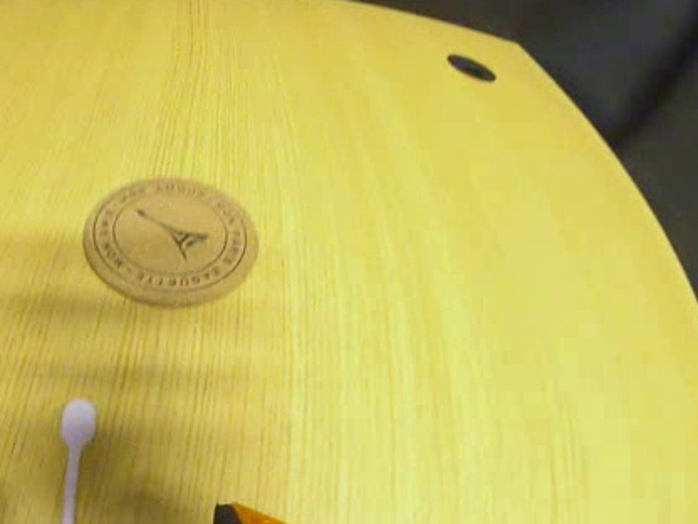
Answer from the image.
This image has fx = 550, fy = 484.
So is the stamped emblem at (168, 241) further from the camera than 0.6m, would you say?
No
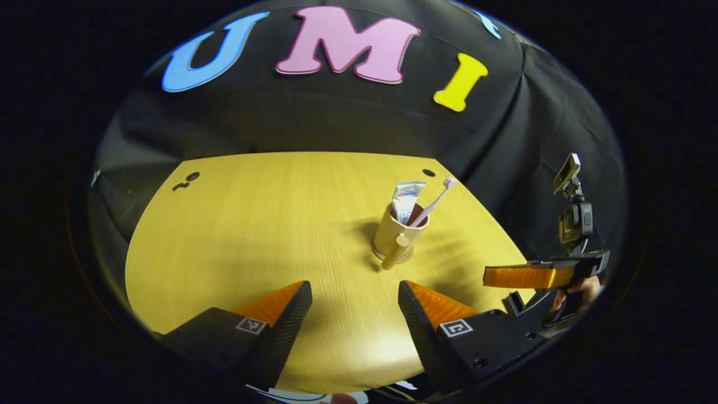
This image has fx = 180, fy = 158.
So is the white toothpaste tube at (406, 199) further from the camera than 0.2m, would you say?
Yes
